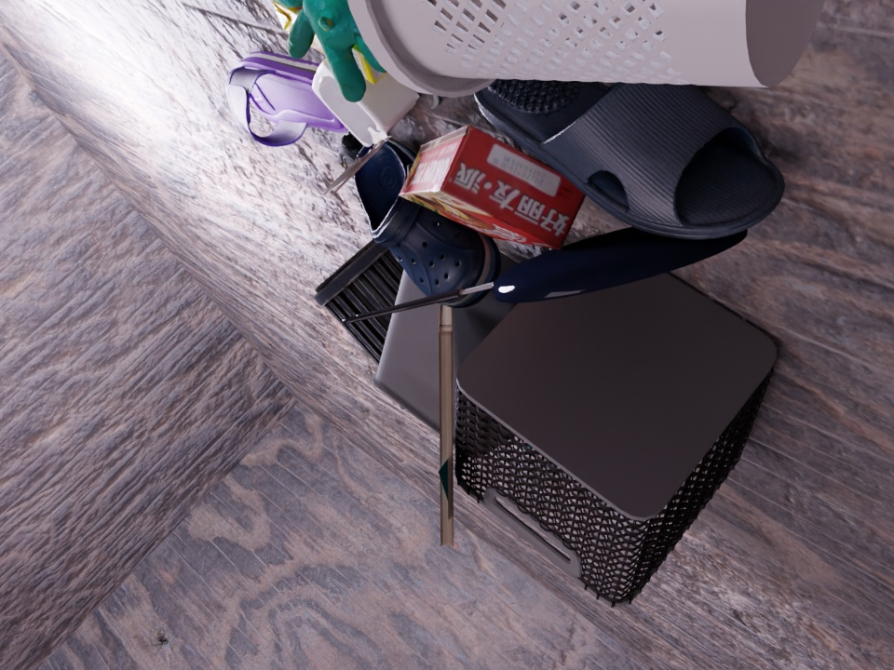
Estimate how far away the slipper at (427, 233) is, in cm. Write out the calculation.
Opposite edges: (374, 153), (492, 281)
True span across the line of sight ~ 19.4 cm
Apparent span = sqrt((492 - 374)**2 + (281 - 153)**2) = 174 px
Focal length ~ 850 px
Distance = focal length * true span / apparent span = 850 * 19.4 / 174 = 94.8 cm
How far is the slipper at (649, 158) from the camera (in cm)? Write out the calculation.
Opposite edges: (476, 94), (783, 191)
True span across the line of sight ~ 23.1 cm
Apparent span = sqrt((783 - 476)**2 + (191 - 94)**2) = 322 px
Distance = focal length * true span / apparent span = 850 * 23.1 / 322 = 61.0 cm
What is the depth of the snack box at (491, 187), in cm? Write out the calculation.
Opposite edges: (417, 155), (572, 224)
True span across the line of sight ~ 15.5 cm
Apparent span = sqrt((572 - 417)**2 + (224 - 155)**2) = 170 px
Distance = focal length * true span / apparent span = 850 * 15.5 / 170 = 77.5 cm
